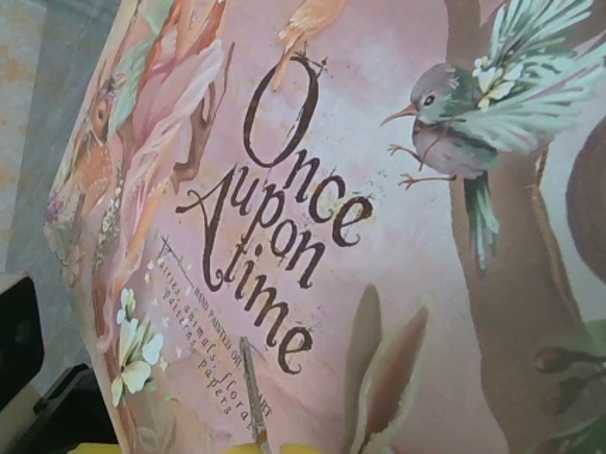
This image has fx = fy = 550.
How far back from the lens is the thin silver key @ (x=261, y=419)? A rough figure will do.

0.11m

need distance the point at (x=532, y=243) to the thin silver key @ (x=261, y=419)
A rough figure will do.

0.06m

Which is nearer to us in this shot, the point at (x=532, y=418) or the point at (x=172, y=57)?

the point at (x=532, y=418)

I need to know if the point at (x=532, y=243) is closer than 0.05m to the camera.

no

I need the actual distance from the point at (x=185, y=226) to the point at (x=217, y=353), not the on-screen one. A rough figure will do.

0.04m

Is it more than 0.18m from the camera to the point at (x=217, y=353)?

no

